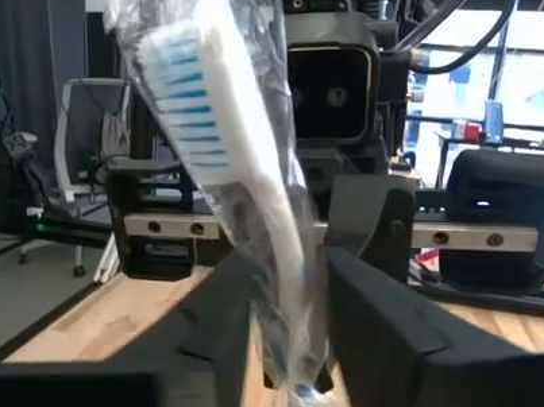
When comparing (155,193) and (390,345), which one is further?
(155,193)

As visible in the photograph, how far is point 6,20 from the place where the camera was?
251.6 cm

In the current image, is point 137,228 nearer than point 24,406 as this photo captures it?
No

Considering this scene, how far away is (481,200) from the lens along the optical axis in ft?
0.578

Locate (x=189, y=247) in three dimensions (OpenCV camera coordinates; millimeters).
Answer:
(-36, 19, 189)

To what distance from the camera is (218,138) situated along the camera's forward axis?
8.9 centimetres

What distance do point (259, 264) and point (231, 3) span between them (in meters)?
0.055

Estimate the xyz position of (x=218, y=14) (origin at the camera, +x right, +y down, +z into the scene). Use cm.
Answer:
(-1.1, -3.7, 8.5)

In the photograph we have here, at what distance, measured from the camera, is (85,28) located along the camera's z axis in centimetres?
310.8

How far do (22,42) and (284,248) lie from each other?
10.375ft

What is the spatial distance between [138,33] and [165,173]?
0.356 feet

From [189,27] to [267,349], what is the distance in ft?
0.241

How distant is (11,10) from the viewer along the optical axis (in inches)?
99.82

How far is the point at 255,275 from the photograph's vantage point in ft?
0.322

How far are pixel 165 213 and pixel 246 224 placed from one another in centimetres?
10.3

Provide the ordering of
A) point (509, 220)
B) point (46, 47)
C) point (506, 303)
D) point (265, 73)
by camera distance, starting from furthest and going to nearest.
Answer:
point (46, 47) > point (506, 303) > point (509, 220) > point (265, 73)

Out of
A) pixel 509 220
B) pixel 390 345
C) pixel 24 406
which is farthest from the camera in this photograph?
pixel 509 220

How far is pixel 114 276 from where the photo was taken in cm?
62.8

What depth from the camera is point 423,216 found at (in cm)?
17.7

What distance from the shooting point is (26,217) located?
750 mm

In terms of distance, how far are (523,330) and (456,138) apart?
12.595 feet

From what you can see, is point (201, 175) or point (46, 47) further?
point (46, 47)

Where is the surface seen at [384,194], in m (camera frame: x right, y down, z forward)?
(0.036, -0.003, 0.145)
